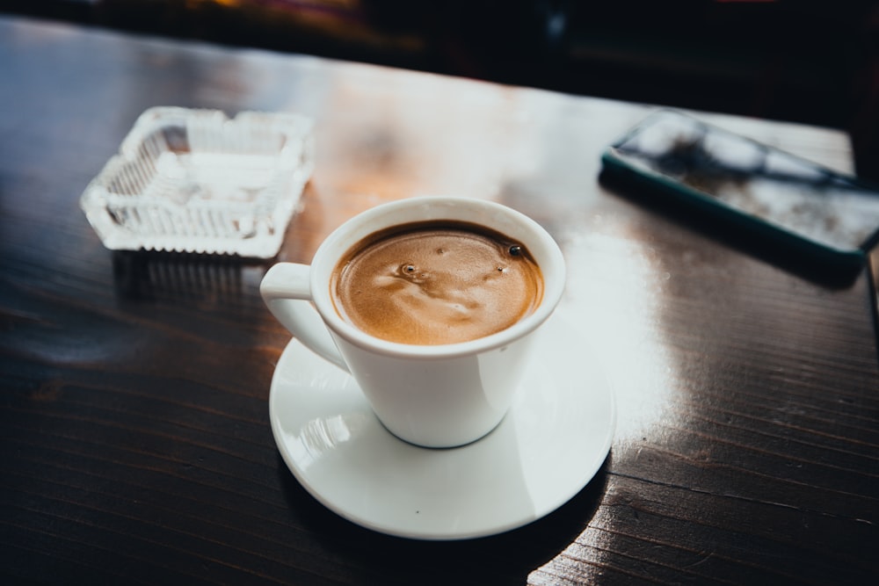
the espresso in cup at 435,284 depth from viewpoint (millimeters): 285
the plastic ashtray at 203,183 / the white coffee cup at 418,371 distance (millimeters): 215
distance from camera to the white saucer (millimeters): 269
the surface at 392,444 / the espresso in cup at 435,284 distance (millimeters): 55
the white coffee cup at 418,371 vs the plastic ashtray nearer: white coffee cup
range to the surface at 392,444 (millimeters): 280
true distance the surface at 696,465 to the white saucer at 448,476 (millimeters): 85
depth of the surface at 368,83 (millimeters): 500
